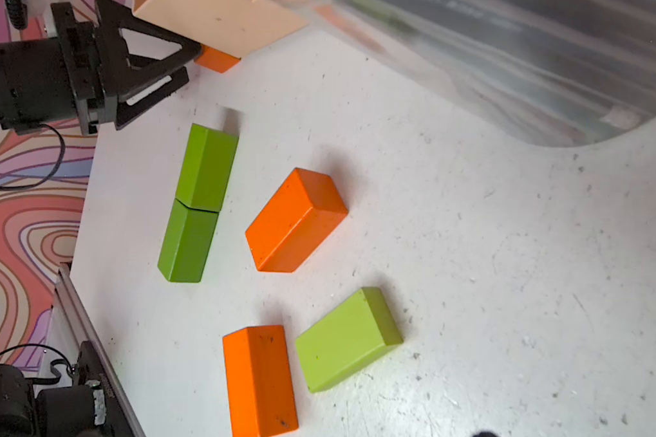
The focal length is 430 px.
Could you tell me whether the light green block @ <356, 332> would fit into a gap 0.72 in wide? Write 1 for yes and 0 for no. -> 0
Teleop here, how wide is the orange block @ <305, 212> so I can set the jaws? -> ~1.5 in
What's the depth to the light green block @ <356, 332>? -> ~8.7 in
